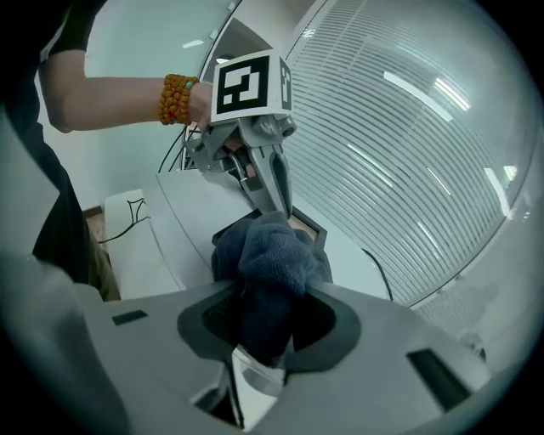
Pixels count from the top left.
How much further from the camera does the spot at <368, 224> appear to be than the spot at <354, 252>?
16.3 cm
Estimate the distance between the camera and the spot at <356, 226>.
42.6 cm
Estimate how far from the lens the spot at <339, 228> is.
46.4 cm
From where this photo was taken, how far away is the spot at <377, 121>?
29.5 cm
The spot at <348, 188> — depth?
41.5 cm
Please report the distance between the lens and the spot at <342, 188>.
42.5 cm
